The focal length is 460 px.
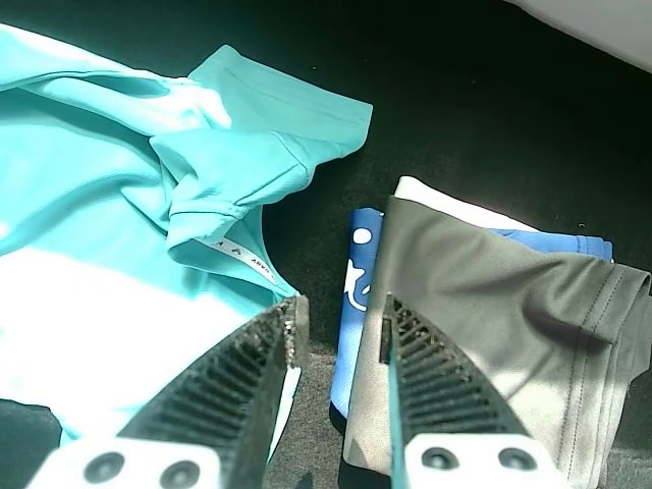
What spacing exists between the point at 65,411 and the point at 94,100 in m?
0.186

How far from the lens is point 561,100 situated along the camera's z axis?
1.206ft

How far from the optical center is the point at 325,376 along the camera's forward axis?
0.313m

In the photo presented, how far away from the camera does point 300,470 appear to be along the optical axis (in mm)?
304

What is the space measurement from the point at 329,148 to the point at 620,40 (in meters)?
0.265

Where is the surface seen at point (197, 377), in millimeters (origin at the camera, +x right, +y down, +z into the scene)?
(-27, 29, 99)

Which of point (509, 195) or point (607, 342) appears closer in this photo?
point (607, 342)

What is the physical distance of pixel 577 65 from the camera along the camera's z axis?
37.5cm

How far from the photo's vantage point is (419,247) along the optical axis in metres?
0.279

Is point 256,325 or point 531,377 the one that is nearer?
point 256,325

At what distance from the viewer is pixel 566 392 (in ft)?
0.914

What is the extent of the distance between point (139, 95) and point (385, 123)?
16.7 centimetres

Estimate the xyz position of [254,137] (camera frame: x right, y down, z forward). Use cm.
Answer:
(-3.9, -5.8, 26.5)

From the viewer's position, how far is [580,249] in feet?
0.950

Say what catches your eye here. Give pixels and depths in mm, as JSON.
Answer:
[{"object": "pale wall", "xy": [610, 25], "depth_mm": 358}]

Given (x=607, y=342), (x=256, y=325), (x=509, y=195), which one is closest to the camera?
(x=256, y=325)

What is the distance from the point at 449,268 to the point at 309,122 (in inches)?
5.36

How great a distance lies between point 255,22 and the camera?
0.330m
